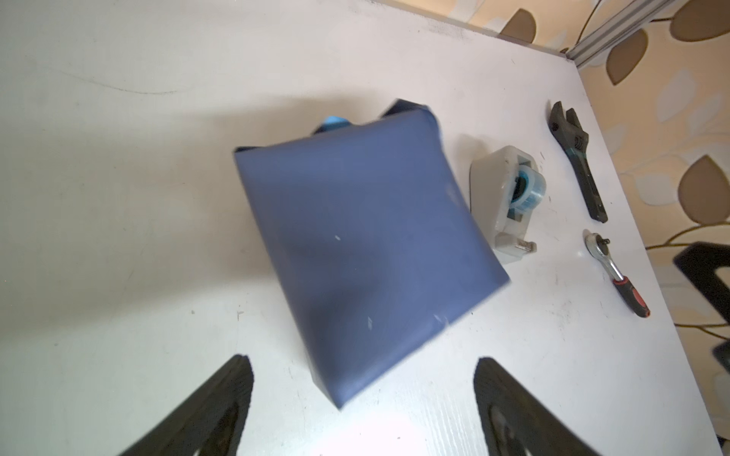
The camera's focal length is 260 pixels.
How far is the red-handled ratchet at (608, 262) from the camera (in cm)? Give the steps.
Actual size ≈ 14.4 cm
Edge pixels: (591, 232), (640, 317)
Apparent size = √((640 - 591)² + (317 - 232)²) = 98 px
Depth = focal length · actual size / apparent size = 260 · 14.4 / 98 = 38.2 cm
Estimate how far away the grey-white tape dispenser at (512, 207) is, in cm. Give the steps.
Actual size ≈ 11.2 cm
Edge pixels: (490, 153), (531, 252)
Apparent size = √((531 - 490)² + (252 - 153)²) = 107 px
Depth = focal length · actual size / apparent size = 260 · 11.2 / 107 = 27.2 cm
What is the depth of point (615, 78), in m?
0.526
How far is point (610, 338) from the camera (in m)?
0.357
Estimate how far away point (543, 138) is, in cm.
40.7
